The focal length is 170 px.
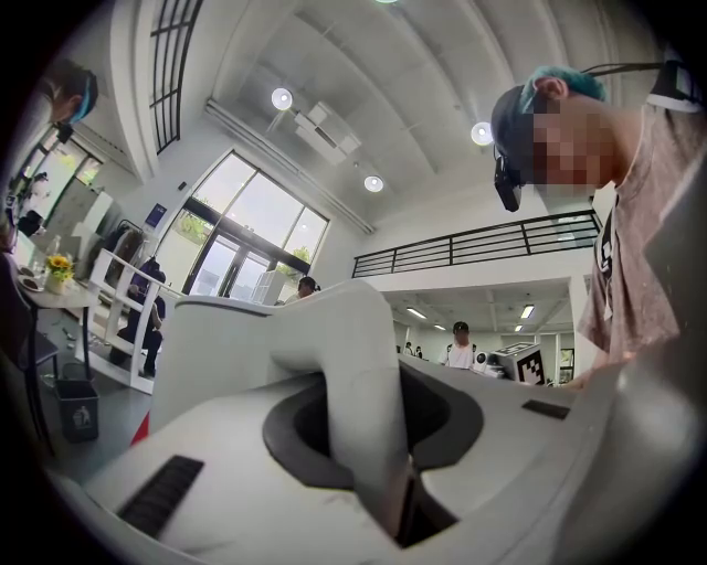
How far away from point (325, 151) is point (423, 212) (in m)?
2.803

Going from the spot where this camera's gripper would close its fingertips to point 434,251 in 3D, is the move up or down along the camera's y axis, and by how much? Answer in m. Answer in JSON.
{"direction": "up", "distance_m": 0.623}

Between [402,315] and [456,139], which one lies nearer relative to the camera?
[456,139]

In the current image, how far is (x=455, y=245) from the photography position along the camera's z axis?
10.194 ft

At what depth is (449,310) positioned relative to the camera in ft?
13.189

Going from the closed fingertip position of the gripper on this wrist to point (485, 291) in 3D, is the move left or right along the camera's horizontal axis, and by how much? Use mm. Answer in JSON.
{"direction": "right", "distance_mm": 2259}

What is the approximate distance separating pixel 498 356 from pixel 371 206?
541.3cm

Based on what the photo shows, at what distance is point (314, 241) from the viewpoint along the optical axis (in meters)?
4.311

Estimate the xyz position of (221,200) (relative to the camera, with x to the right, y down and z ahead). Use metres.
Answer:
(-2.863, -1.573, 2.596)

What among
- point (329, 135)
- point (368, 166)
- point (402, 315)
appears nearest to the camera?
point (329, 135)

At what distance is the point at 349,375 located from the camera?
0.083 m

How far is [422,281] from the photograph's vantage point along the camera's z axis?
3232 millimetres

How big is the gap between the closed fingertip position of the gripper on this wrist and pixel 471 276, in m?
3.160

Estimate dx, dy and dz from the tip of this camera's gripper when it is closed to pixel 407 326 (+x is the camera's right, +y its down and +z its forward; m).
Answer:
(1.595, 1.702, 5.636)

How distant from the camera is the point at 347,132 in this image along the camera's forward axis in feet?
9.264

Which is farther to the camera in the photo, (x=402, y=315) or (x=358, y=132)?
(x=402, y=315)

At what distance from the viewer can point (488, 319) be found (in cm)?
381.0

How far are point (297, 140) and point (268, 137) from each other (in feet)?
2.292

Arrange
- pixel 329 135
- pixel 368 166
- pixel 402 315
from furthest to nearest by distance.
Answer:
pixel 402 315 → pixel 368 166 → pixel 329 135

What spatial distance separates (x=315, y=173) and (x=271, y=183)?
44.42 inches

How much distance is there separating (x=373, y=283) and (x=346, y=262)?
3.725ft

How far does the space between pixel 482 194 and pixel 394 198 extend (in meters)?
2.378

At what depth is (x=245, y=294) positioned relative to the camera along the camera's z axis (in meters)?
3.041

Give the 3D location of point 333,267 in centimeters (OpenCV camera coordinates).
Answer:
(-78.2, -26.5, 436.3)

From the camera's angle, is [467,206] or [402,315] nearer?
[467,206]

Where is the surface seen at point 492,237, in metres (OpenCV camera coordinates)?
(2.471, -0.760, 2.662)

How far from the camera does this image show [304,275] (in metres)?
4.086
